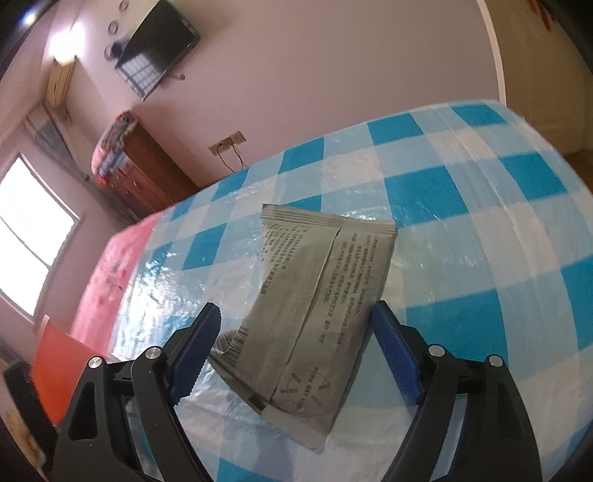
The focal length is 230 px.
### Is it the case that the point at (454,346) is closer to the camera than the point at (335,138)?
yes

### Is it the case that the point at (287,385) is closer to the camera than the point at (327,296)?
yes

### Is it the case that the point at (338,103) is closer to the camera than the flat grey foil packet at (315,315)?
no

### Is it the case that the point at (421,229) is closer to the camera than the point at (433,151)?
yes

